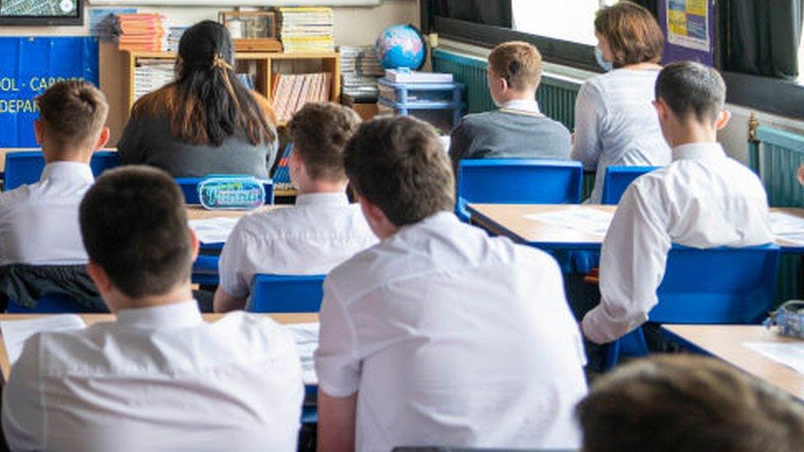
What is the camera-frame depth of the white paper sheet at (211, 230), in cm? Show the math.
Opposite edges: (189, 222), (239, 219)
Real size across the view ≈ 16.9 cm
Apparent size = √((239 - 189)² + (222 - 219)²) = 50 px
Focal length ≈ 1420 px
Depth = focal length · real size / apparent size = 1420 · 16.9 / 50 = 480.0 cm
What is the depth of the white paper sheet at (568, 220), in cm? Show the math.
Opposite edges: (526, 214), (606, 231)
Real size across the view ≈ 28.9 cm
Apparent size = √((606 - 526)² + (231 - 214)²) = 82 px
Depth = focal length · real size / apparent size = 1420 · 28.9 / 82 = 500.5 cm
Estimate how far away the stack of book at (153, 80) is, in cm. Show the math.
Opposite edges: (138, 59), (138, 99)
Real size across the view ≈ 25.9 cm
Apparent size = 99 - 59 = 40 px
Depth = focal length · real size / apparent size = 1420 · 25.9 / 40 = 919.5 cm
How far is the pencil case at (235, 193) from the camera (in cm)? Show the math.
Opposite edges: (197, 193), (266, 193)
Real size across the view ≈ 25.1 cm
Apparent size = 266 - 197 = 69 px
Depth = focal length · real size / apparent size = 1420 · 25.1 / 69 = 516.6 cm
